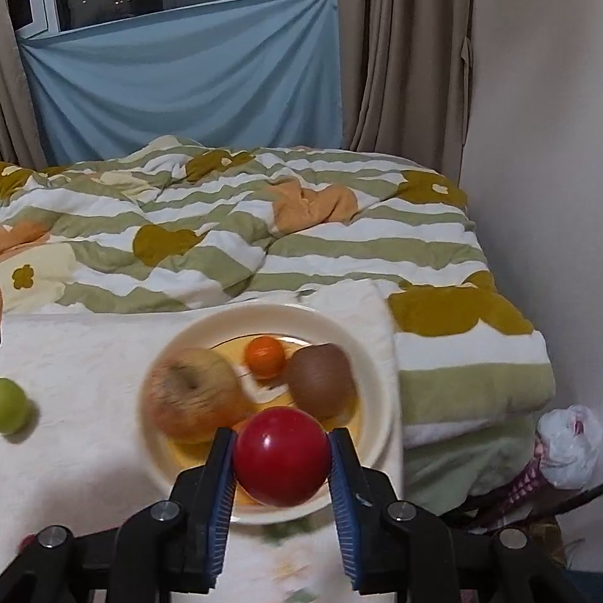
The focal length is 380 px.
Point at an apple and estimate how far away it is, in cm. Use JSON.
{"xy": [283, 456], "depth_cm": 9.7}
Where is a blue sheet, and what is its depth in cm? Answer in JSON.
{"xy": [242, 73], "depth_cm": 114.9}
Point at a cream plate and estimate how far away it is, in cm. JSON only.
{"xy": [300, 324], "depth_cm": 34.1}
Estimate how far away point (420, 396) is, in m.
0.467
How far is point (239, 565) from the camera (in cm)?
22.7
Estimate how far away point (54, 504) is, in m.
0.252
